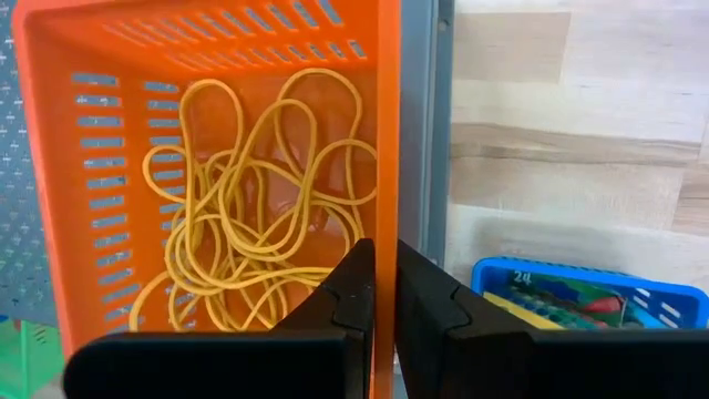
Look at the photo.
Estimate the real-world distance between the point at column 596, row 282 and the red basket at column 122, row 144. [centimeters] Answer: Looks like 25.6 cm.
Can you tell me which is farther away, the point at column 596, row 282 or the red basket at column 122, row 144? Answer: The point at column 596, row 282 is more distant.
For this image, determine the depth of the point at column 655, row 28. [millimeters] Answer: The depth is 214 mm.
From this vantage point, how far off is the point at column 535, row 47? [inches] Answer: That's 9.2 in.
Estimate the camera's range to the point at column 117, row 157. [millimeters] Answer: 153 mm from the camera.
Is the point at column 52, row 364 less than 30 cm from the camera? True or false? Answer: False
